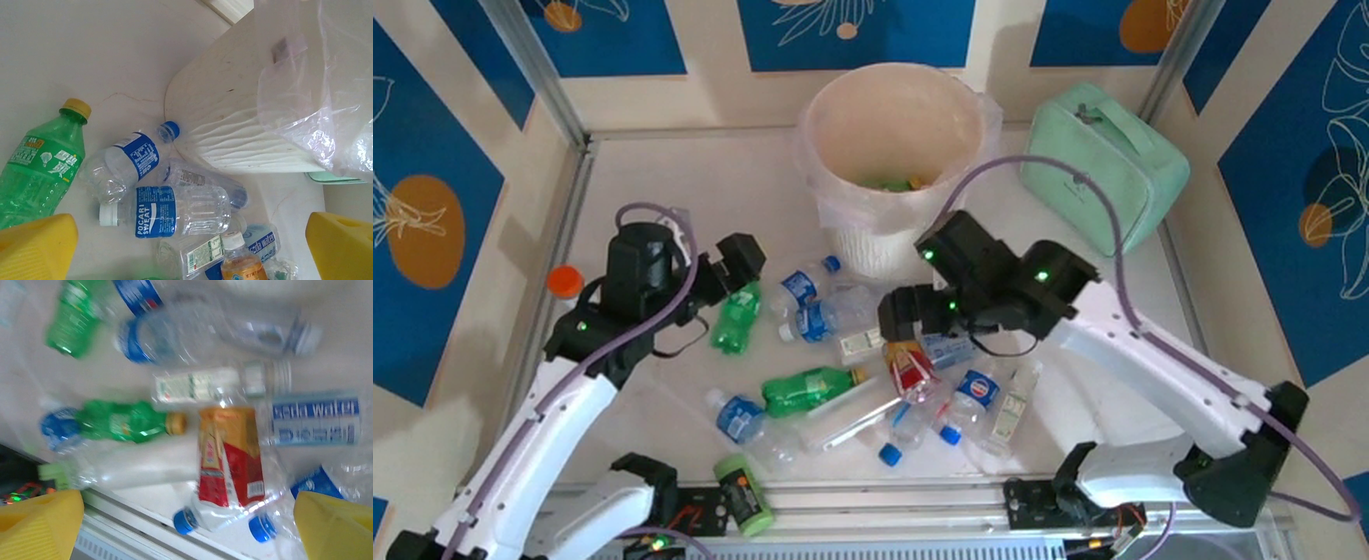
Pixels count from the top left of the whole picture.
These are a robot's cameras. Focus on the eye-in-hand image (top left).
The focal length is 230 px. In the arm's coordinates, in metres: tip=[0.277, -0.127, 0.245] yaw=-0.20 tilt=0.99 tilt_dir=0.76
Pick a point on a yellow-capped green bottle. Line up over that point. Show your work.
Yellow-capped green bottle: at (35, 169)
Going straight down, the gripper lands at: (61, 218)
Gap right in the image ≈ -0.040 m
Gap up in the image ≈ 0.043 m
Image right, in the arm's axes = (cos(yaw), sin(yaw)) = (cos(-0.20), sin(-0.20)) = (0.980, -0.199)
Image up, in the arm's axes = (-sin(yaw), cos(yaw)) = (0.199, 0.980)
Move = gap right * image right + gap up * image up = -0.040 * (0.980, -0.199) + 0.043 * (0.199, 0.980) = (-0.031, 0.050) m
Target = tip + move = (0.277, -0.127) + (-0.031, 0.050) = (0.246, -0.077) m
Distance to move = sqrt((-0.031)^2 + 0.050^2) = 0.059 m
Lined up before the move (within 0.02 m)? 0.059 >= 0.02, so no
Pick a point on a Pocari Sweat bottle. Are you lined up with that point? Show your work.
Pocari Sweat bottle: at (175, 210)
Going straight down, the gripper lands at: (61, 218)
Gap right in the image ≈ 0.105 m
Gap up in the image ≈ 0.008 m
Image right, in the arm's axes = (cos(yaw), sin(yaw)) = (cos(-0.20), sin(-0.20)) = (0.980, -0.199)
Image up, in the arm's axes = (-sin(yaw), cos(yaw)) = (0.199, 0.980)
Move = gap right * image right + gap up * image up = 0.105 * (0.980, -0.199) + 0.008 * (0.199, 0.980) = (0.104, -0.013) m
Target = tip + move = (0.277, -0.127) + (0.104, -0.013) = (0.381, -0.140) m
Distance to move = sqrt(0.104^2 + (-0.013)^2) = 0.105 m
Lined up (within 0.02 m)? 0.105 >= 0.02, so no
